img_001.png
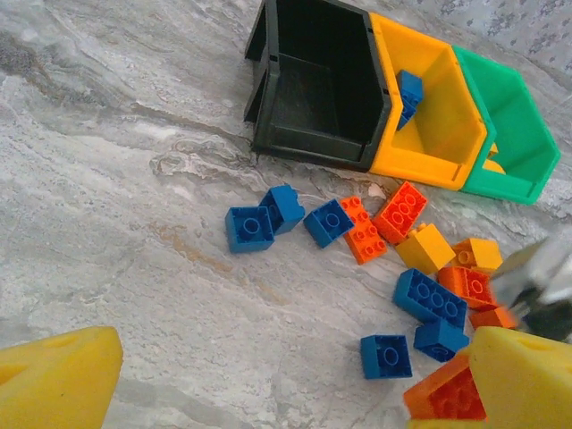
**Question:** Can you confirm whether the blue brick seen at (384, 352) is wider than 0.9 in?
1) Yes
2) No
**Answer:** 1) Yes

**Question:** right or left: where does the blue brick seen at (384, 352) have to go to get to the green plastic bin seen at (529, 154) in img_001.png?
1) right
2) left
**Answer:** 1) right

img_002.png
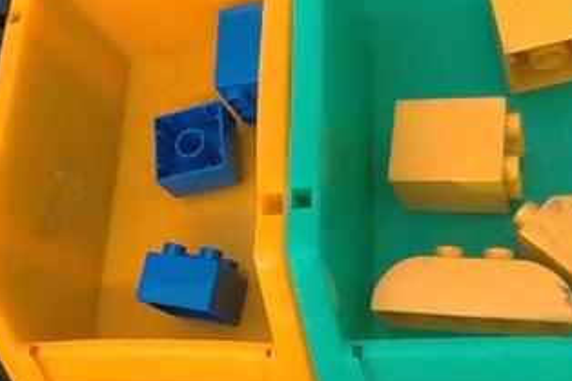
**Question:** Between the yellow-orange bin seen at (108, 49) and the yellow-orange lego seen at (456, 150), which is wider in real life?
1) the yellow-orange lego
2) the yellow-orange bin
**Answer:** 2) the yellow-orange bin

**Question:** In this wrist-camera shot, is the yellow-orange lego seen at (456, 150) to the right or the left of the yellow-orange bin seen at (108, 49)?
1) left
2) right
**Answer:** 2) right

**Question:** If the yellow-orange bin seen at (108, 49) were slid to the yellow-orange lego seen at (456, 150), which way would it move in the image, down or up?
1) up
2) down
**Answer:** 2) down

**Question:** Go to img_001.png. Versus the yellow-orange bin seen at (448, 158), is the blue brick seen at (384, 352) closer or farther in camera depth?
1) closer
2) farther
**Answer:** 1) closer

